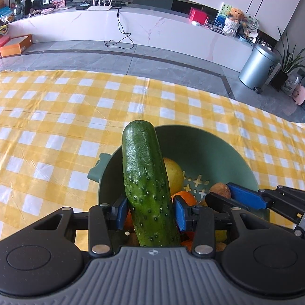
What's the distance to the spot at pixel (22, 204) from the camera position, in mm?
199 millimeters.
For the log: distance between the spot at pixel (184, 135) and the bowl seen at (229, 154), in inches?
2.7 inches.
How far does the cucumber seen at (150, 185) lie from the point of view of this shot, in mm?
127 millimeters.
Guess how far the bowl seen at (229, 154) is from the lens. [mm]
227 millimeters.
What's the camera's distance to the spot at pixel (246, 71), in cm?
126.9 centimeters.
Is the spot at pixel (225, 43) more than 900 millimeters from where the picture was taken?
Yep.
